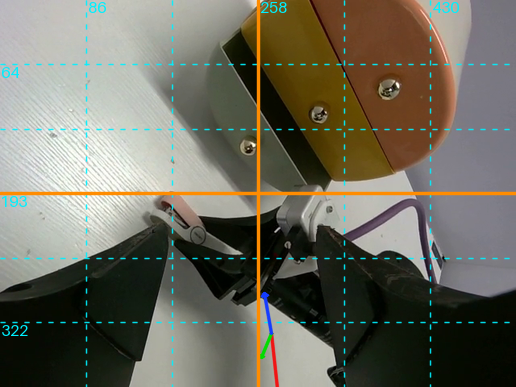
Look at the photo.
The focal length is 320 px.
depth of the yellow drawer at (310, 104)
33.6 centimetres or so.

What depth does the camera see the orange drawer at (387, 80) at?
About 27.8 centimetres.

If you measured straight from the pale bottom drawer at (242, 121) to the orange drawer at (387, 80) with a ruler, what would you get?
Just about 15.2 centimetres.

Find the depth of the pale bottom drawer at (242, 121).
Close to 35.3 centimetres.

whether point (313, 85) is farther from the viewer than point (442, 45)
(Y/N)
Y

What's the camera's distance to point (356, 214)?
Maybe 63.6 centimetres.

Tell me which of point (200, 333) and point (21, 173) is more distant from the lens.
I think point (200, 333).

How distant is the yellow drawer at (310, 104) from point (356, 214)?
Straight line: 36.0 centimetres.

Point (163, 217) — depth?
Depth: 33.5 centimetres.

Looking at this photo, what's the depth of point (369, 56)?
Roughly 27.4 centimetres from the viewpoint.

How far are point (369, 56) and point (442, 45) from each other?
Around 5.5 centimetres, point to point.

